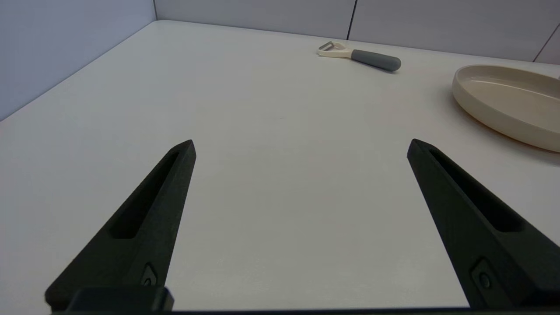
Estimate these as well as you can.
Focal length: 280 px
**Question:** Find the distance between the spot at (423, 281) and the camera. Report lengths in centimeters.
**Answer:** Roughly 19.5 cm.

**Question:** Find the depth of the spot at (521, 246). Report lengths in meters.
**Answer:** Roughly 0.069 m.

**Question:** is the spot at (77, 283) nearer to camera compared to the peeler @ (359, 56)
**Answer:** Yep.

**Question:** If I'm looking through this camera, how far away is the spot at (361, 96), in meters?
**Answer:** Roughly 0.401 m.

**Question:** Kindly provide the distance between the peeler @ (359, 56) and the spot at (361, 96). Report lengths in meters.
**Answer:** Roughly 0.132 m.

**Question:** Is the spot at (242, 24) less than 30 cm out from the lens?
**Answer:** Nope.

